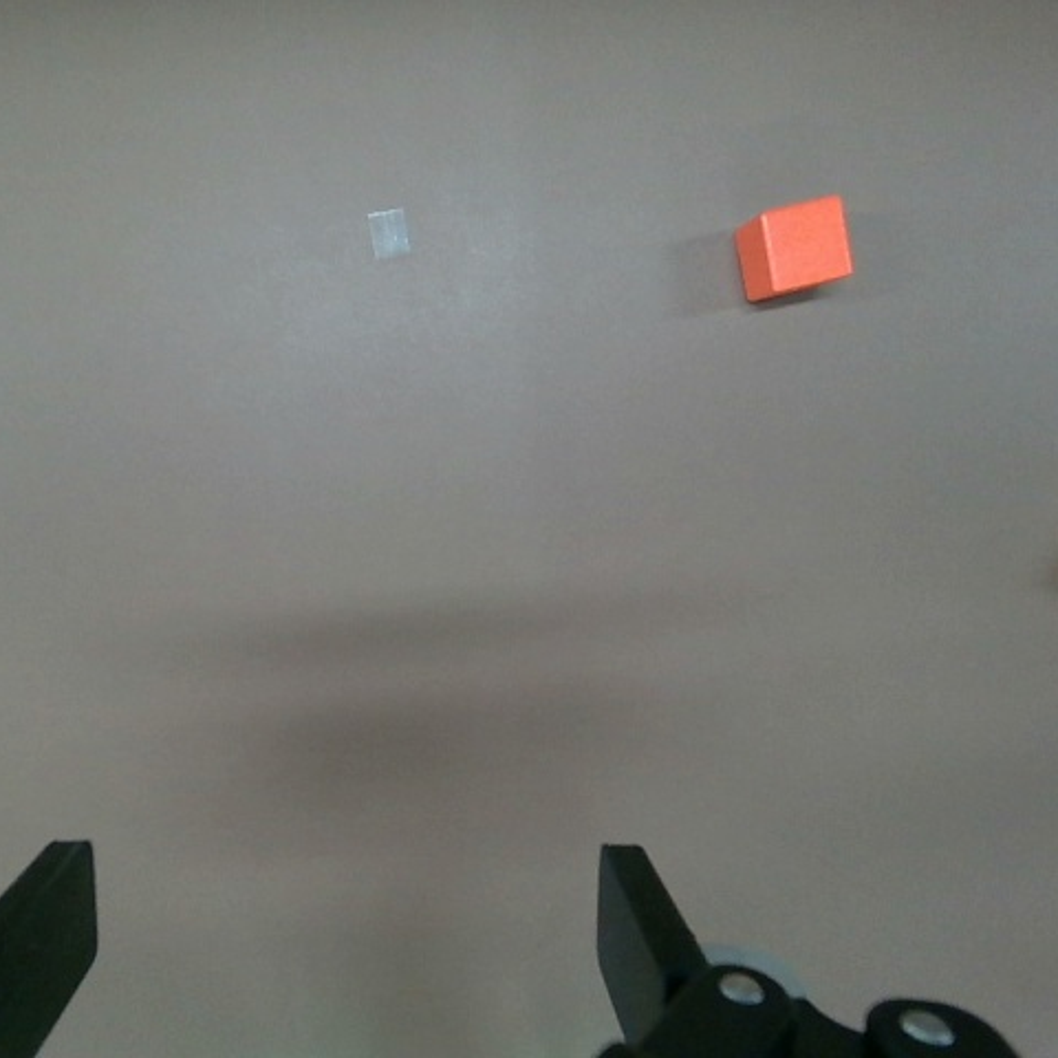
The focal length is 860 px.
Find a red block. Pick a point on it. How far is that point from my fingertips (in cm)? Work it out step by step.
Where the fingertips would meet: pixel (350, 861), depth ≈ 16.4 cm
Red block: pixel (796, 247), depth ≈ 51.6 cm
Forward = object depth - fingertip depth = 51.6 - 16.4 = 35.2 cm
Right of the fingertips ≈ 24.9 cm
Down from the fingertips ≈ -23.9 cm
Distance = √(forward² + right² + down²) = √(35.2² + 24.9² + (-23.9)²) = 49.3 cm
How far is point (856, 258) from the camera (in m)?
0.562
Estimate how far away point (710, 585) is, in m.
0.599
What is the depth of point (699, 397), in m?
0.579
